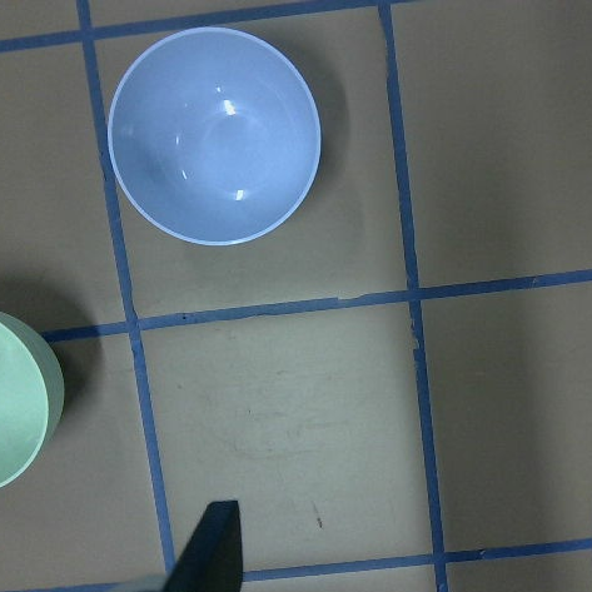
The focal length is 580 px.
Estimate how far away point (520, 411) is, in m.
0.50
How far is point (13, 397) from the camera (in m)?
0.50
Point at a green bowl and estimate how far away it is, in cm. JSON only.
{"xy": [13, 374], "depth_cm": 49.8}
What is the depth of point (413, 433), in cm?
50.6
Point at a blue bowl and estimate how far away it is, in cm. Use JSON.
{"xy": [213, 125], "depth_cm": 46.5}
